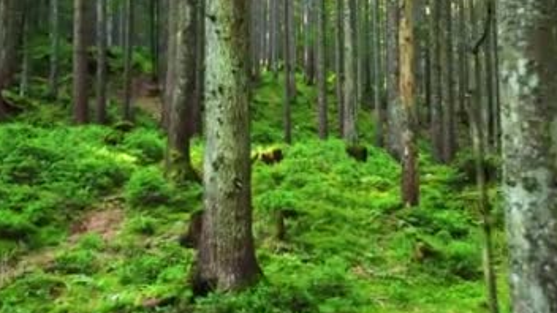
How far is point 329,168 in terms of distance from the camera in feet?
42.2

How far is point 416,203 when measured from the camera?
10543 millimetres

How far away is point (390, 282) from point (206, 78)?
315 centimetres

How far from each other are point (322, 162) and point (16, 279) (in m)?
7.24

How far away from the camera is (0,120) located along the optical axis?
15159 millimetres

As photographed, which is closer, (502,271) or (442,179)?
(502,271)

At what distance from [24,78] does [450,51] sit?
1381 cm

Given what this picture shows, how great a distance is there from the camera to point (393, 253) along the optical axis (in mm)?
8534

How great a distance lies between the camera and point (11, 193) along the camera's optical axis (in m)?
9.13

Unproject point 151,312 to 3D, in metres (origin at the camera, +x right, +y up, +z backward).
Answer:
(-1.23, -1.50, -6.39)

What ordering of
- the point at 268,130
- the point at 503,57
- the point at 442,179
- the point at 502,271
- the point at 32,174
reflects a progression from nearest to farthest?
the point at 503,57
the point at 502,271
the point at 32,174
the point at 442,179
the point at 268,130

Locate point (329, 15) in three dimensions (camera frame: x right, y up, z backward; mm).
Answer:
(3024, 8320, -38135)

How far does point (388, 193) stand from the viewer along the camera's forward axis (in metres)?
11.5

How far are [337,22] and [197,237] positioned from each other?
14.7 metres

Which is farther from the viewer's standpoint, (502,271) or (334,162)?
(334,162)

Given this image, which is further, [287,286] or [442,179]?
[442,179]

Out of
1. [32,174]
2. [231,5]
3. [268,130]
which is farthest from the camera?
[268,130]

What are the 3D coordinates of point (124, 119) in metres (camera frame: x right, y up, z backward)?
(-4.61, 1.12, -19.64)

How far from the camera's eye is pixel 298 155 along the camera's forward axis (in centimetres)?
1383

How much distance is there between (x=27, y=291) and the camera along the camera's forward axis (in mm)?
6879

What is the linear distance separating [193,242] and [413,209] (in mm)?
3835

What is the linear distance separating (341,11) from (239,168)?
1608cm

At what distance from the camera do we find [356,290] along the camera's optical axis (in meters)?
7.07
